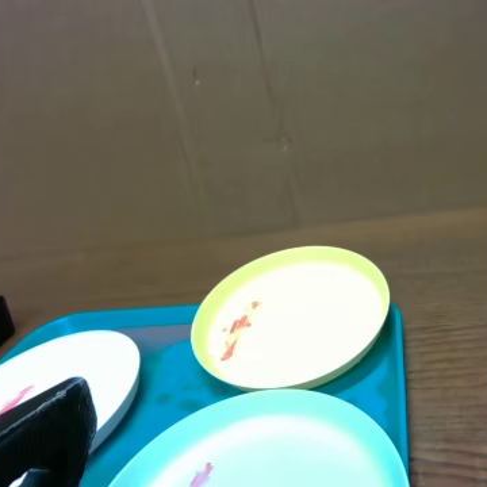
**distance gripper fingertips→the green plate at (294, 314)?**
33.3 cm

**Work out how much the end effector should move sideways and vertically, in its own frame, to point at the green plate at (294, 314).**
left 0.9 cm, down 17.0 cm

